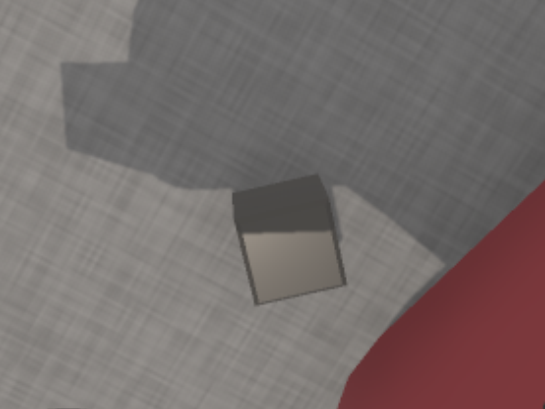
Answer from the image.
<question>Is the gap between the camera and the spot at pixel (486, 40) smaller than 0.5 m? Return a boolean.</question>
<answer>true</answer>
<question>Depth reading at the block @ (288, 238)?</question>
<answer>0.201 m</answer>
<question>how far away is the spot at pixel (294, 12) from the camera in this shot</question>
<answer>0.208 m</answer>
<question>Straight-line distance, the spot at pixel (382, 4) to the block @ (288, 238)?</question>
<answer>0.066 m</answer>
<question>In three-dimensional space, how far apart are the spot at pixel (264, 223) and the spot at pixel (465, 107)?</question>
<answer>0.066 m</answer>
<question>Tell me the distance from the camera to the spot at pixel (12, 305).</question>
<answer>0.228 m</answer>
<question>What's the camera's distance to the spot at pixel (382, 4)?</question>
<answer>0.209 m</answer>
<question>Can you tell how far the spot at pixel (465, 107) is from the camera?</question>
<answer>0.219 m</answer>
